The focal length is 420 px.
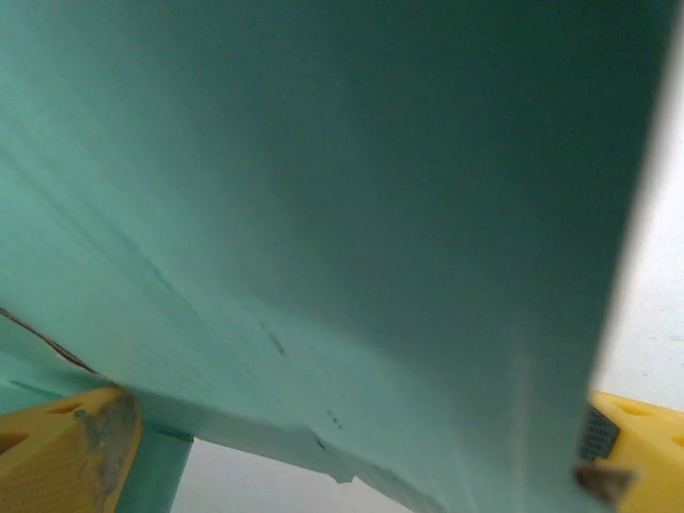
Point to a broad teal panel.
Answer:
[322,214]

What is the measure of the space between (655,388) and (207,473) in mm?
180

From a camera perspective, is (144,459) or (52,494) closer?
(52,494)

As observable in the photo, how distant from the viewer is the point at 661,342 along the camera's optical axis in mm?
168

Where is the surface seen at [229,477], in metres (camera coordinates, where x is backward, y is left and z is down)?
(-0.167, 0.046, 0.089)

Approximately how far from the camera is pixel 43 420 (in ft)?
0.25

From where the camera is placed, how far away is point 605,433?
3.08 inches

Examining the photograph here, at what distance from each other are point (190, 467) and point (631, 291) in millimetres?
202

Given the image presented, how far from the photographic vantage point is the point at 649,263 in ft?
0.61

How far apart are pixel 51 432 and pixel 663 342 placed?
0.670 ft

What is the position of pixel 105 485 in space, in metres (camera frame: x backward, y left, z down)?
(-0.084, 0.049, 0.047)

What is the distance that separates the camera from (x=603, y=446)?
7.9cm

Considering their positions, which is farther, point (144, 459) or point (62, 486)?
point (144, 459)

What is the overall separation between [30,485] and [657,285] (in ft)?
0.72

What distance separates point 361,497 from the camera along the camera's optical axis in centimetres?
15.6

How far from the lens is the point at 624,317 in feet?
0.57

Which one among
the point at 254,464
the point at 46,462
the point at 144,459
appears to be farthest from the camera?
the point at 254,464

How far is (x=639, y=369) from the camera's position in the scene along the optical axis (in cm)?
16.4
